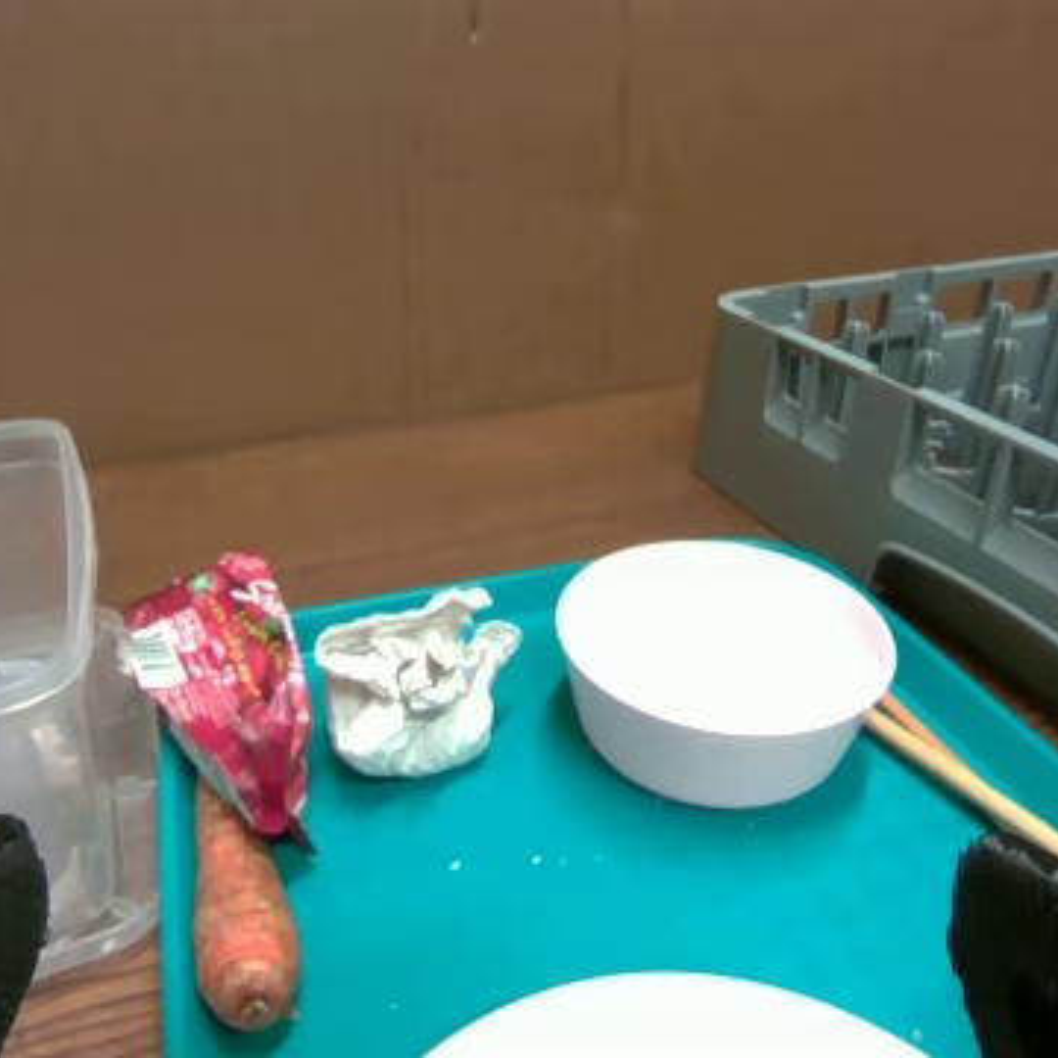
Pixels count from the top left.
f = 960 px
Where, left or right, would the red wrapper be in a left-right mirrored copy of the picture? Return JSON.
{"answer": "right"}
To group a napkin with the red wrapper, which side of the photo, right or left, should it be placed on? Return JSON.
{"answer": "left"}
